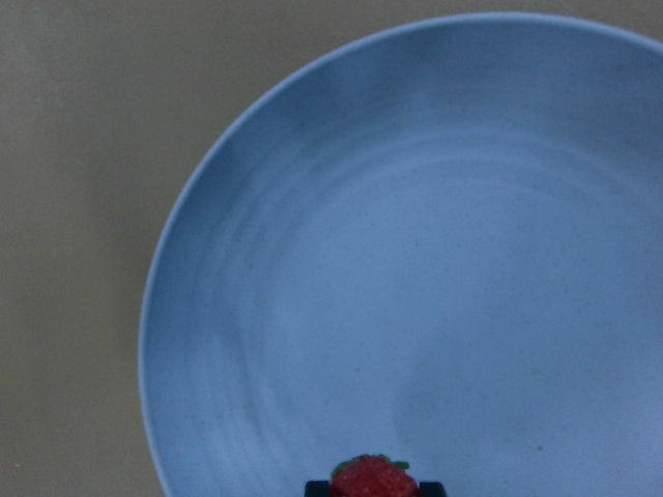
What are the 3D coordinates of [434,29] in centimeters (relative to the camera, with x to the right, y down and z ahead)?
(3.1, -6.6, 14.4)

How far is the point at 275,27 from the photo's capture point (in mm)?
187

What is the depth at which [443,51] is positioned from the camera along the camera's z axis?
150 millimetres

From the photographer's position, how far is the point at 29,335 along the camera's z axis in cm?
22.3

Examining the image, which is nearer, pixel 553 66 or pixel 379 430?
pixel 553 66

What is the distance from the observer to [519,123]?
162 millimetres

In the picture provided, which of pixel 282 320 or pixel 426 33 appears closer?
pixel 426 33

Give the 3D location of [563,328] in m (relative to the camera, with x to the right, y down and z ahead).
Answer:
(0.080, 0.028, 0.166)

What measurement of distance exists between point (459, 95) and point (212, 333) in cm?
12.4

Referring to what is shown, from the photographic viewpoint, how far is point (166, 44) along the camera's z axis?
19.8cm

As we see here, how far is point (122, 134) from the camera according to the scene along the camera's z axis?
0.675ft

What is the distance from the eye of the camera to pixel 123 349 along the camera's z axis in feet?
0.691

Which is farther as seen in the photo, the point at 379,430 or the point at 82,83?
the point at 82,83

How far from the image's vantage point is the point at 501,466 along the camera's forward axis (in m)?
0.172

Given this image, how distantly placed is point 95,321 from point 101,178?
6.4cm

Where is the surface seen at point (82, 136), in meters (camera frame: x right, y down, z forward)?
(-0.110, -0.049, 0.211)

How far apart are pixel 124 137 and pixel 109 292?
2.68 inches

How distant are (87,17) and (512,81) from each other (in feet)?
0.587

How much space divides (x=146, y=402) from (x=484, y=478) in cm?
12.5

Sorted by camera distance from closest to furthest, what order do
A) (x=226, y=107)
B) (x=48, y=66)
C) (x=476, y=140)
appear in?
(x=476, y=140) → (x=226, y=107) → (x=48, y=66)

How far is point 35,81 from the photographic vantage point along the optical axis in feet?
0.707

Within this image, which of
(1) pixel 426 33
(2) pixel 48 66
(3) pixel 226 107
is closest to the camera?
(1) pixel 426 33

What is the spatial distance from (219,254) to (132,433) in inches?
3.82
